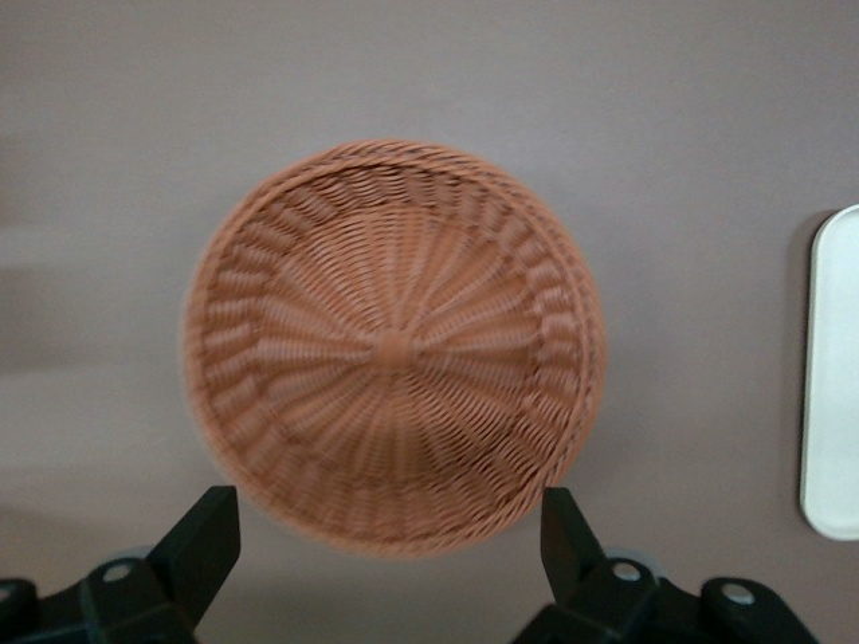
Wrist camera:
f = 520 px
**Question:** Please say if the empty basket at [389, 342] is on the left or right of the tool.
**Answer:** left

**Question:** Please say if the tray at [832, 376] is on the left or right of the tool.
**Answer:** right

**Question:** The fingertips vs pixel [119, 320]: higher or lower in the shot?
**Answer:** lower

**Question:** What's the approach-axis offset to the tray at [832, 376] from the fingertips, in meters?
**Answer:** about 0.242 m

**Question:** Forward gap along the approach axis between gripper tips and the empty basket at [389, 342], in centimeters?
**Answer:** about 24.2 cm

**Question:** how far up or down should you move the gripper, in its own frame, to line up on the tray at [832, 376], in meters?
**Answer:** down: 0.026 m

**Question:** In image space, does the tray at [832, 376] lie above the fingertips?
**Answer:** yes

